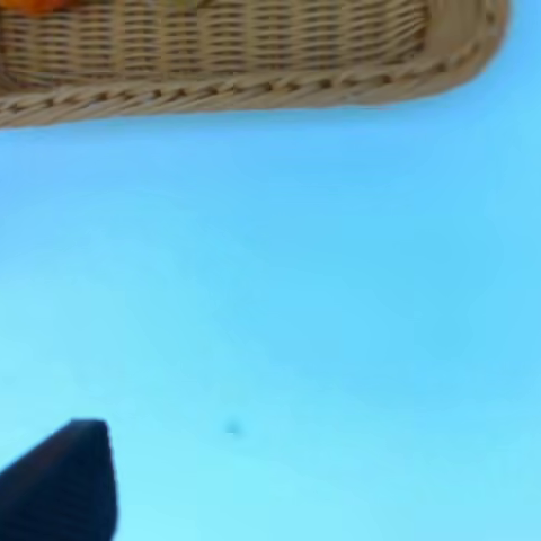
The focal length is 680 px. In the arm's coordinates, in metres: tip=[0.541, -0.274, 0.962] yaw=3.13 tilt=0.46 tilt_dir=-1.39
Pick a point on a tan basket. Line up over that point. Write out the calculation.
Tan basket: pixel (102, 59)
Going straight down, the gripper lands at: (390, 360)
Gap right in the picture ~ -0.150 m
Gap up in the picture ~ 0.157 m
Picture right, in the arm's axes = (cos(yaw), sin(yaw)) = (cos(3.13), sin(3.13)) = (-1.000, 0.012)
Picture up, in the arm's axes = (-sin(yaw), cos(yaw)) = (-0.012, -1.000)
Move = gap right * picture right + gap up * picture up = -0.150 * (-1.000, 0.012) + 0.157 * (-0.012, -1.000) = (0.148, -0.159) m
Goal = tip + move = (0.541, -0.274) + (0.148, -0.159) = (0.689, -0.433) m
Distance to move = sqrt(0.148**2 + (-0.159)**2) = 0.217 m
Lined up before moving (within 0.02 m)? 0.217 >= 0.02, so no
